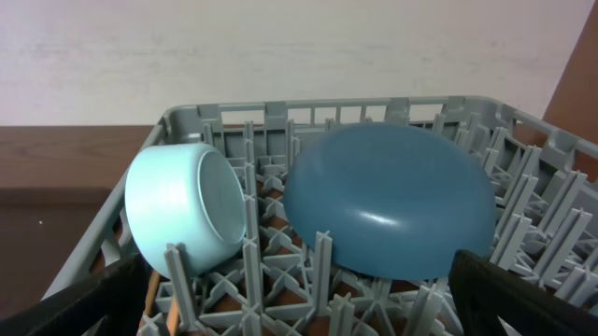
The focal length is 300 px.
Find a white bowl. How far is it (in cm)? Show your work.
Location: (183, 192)
Endpoints: (180, 145), (190, 274)
Apparent span = √((190 − 180)² + (274 − 145)²) = 129 px
Physical span ≈ 10.0 cm
Distance from the camera = focal length × physical span / apparent span = 300 × 10.0 / 129 = 23.3 cm
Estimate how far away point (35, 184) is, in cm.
42.2
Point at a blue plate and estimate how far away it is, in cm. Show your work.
Location: (387, 188)
Endpoints: (286, 186), (494, 215)
Apparent span = √((494 − 286)² + (215 − 186)²) = 210 px
Physical span ≈ 17.4 cm
Distance from the camera = focal length × physical span / apparent span = 300 × 17.4 / 210 = 24.9 cm
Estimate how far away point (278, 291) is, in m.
0.27
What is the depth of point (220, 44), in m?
0.54
